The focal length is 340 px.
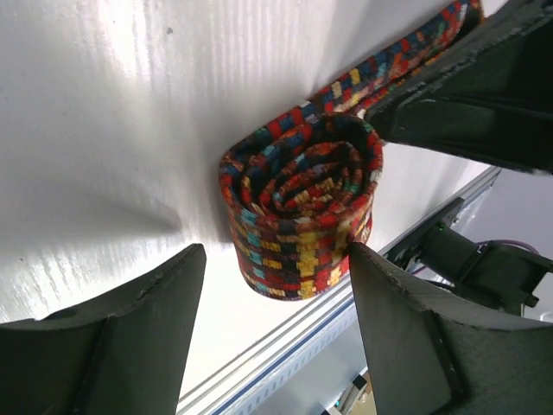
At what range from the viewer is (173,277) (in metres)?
0.109

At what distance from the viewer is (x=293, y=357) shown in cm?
35.4

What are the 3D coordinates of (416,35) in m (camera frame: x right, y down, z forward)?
(0.081, -0.096, 0.194)

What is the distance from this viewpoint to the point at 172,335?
0.108 meters

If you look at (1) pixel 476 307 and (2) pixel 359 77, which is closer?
(1) pixel 476 307

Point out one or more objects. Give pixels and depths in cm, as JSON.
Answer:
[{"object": "roll", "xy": [298, 203], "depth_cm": 15.6}]

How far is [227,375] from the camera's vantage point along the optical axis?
0.271 meters

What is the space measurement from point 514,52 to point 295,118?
0.296 ft

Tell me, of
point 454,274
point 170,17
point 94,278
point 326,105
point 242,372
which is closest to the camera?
point 170,17

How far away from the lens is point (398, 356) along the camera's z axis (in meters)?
0.091

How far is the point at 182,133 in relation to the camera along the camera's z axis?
0.128 m

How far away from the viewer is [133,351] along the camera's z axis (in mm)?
80

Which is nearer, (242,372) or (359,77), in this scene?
(359,77)

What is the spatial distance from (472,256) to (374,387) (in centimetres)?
37.5

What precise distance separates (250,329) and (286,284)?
0.405 feet

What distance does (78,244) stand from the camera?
122 millimetres

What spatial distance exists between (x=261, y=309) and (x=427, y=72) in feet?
0.611

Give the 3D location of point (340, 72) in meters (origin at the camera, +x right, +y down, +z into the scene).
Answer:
(0.033, -0.065, 0.171)
